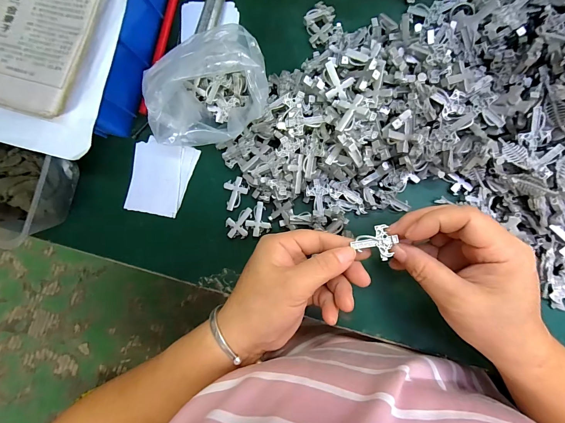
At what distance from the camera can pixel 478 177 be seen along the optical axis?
0.878 feet

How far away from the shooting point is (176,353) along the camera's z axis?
0.737 ft

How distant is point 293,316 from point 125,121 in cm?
25.4

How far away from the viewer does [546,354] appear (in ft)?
0.63

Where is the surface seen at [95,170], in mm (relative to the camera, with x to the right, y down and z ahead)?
(-198, -43, 318)

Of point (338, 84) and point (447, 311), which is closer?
point (447, 311)

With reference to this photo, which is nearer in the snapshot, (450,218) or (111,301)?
(450,218)

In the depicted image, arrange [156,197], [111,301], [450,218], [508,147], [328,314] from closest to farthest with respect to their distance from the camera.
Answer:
1. [450,218]
2. [328,314]
3. [508,147]
4. [156,197]
5. [111,301]

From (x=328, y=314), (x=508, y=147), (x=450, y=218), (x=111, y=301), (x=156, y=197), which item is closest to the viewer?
(x=450, y=218)

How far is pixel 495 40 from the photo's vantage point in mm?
266

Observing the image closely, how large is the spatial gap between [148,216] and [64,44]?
158 millimetres

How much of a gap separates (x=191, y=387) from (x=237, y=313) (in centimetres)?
6.2

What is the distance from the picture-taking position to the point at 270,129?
0.28 m

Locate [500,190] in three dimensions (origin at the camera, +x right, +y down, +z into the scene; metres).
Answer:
(0.190, -0.018, 0.261)

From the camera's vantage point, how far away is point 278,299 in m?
0.20

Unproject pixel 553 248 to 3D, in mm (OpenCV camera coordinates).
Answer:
(231, 32, 255)

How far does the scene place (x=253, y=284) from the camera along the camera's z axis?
0.692 feet

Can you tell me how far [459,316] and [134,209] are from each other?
30.2cm

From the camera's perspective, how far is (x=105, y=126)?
0.29 meters

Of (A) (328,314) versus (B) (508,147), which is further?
(B) (508,147)

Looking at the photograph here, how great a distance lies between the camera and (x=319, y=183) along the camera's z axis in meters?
0.28

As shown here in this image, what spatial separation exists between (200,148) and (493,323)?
11.26 inches

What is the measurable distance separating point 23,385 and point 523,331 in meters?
1.58
